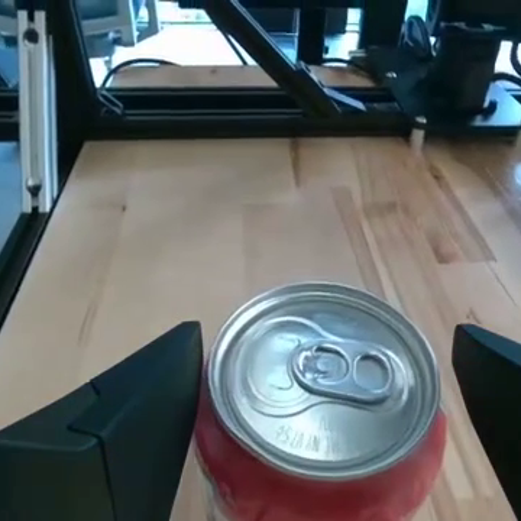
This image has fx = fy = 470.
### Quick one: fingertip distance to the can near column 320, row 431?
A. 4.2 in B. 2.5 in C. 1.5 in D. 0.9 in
D.

